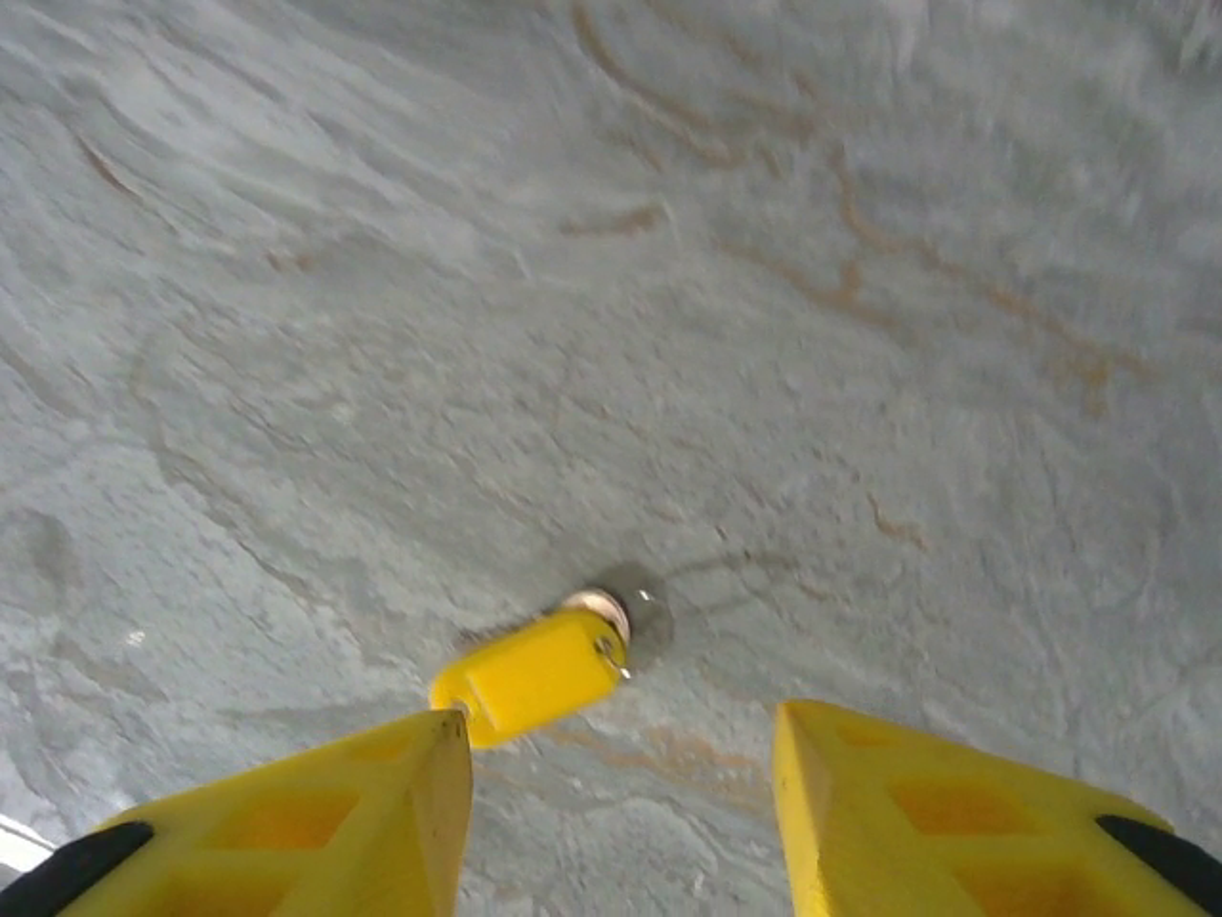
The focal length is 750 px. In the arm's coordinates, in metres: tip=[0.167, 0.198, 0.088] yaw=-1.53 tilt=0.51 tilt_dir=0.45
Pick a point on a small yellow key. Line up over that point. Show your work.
Small yellow key: at (562, 663)
Going straight down, the gripper lands at: (692, 625)
Gap right in the image ≈ -0.028 m
Gap up in the image ≈ -0.008 m
Image right, in the arm's axes = (cos(yaw), sin(yaw)) = (cos(-1.53), sin(-1.53)) = (0.041, -0.999)
Image up, in the arm's axes = (-sin(yaw), cos(yaw)) = (0.999, 0.041)
Move = gap right × image right + gap up × image up = -0.028 × (0.041, -0.999) + (-0.008) × (0.999, 0.041) = (-0.009, 0.028) m
Goal = tip + move = (0.167, 0.198) + (-0.009, 0.028) = (0.158, 0.226) m
Length of the move = √((-0.009)² + 0.028²) = 0.029 m
Lined up to begin with (within 0.02 m)? 0.029 ≥ 0.02, so no
